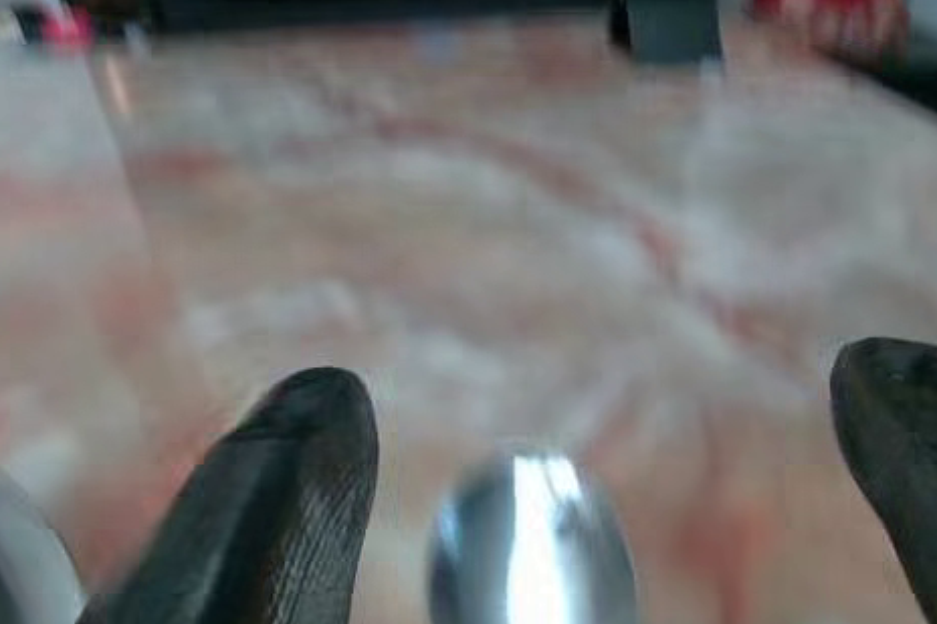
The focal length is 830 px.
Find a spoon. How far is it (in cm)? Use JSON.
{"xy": [493, 606], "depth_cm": 16.8}
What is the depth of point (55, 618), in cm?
12.1
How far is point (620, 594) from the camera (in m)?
0.174
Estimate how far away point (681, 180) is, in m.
0.400
